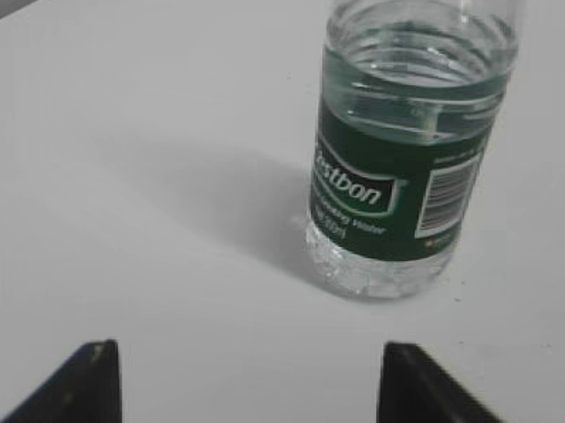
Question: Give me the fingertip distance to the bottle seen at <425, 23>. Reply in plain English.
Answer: The distance separating the bottle seen at <425, 23> from the fingertips is 129 mm.

